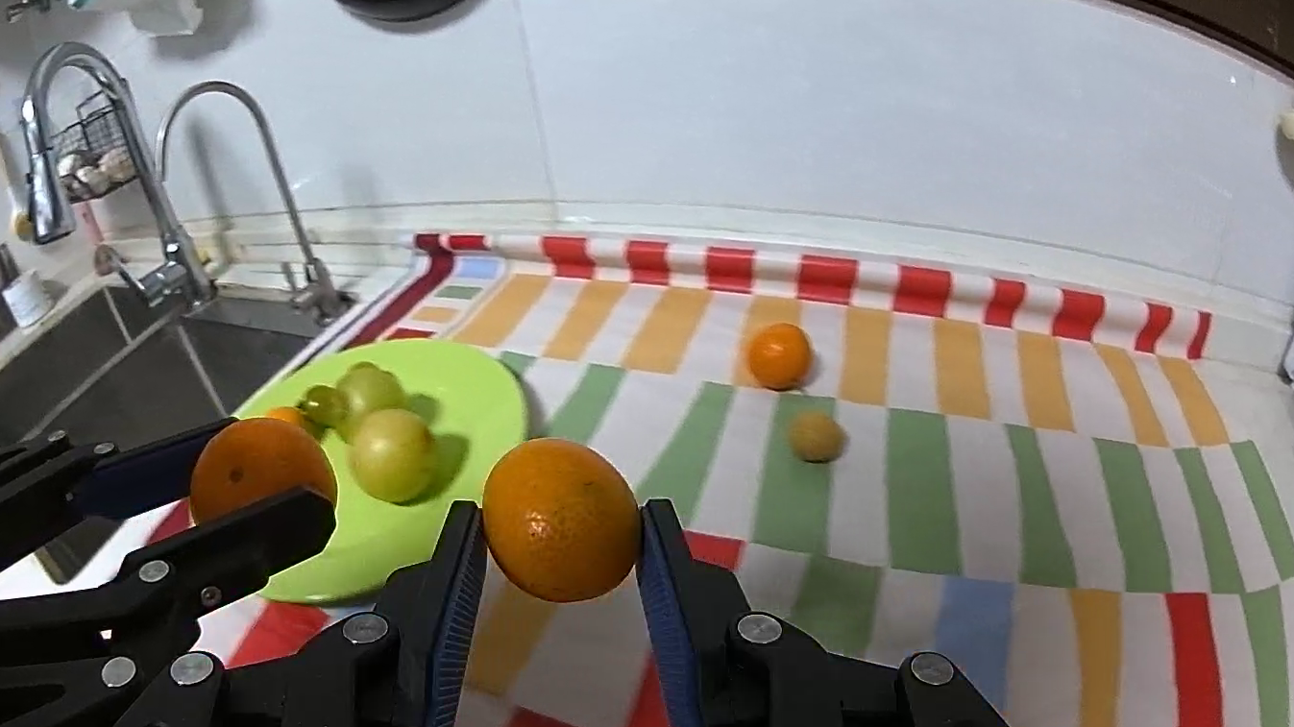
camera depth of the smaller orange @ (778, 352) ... 0.329 metres.
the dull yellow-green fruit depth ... 0.287 metres.
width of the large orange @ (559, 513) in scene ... 0.031 metres.
